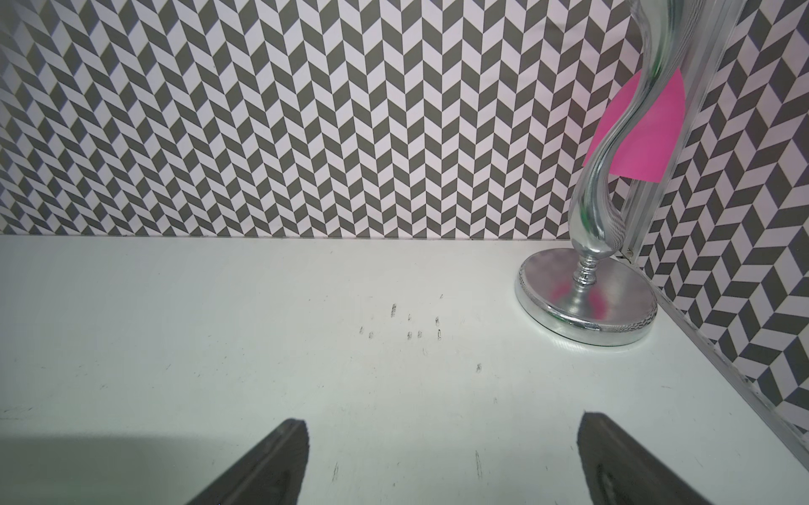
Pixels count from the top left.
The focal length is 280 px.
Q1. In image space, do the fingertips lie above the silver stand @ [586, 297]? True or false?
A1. False.

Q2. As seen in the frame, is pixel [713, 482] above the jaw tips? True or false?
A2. False.

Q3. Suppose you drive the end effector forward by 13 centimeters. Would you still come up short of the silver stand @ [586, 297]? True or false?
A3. true

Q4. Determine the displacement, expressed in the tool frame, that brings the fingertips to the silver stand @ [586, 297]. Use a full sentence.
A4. In the gripper's own frame, the offset from the fingertips to the silver stand @ [586, 297] is 17.4 centimeters to the right, 7.9 centimeters down and 19.7 centimeters forward.

